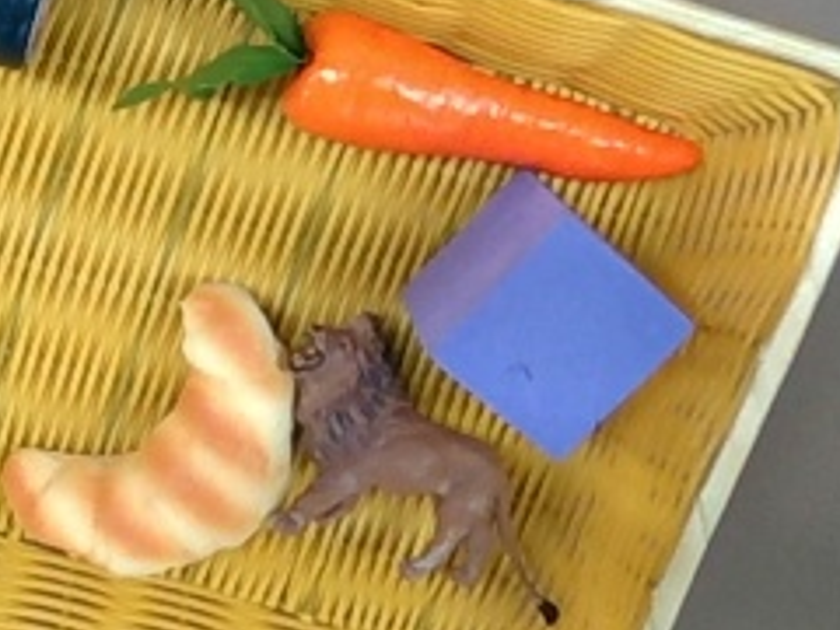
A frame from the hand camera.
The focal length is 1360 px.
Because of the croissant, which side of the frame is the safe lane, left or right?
Right.
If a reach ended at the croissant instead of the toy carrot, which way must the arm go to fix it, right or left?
Right.
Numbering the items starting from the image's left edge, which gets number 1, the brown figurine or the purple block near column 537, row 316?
The brown figurine.
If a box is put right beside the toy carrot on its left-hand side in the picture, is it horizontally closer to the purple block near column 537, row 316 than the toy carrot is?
No.
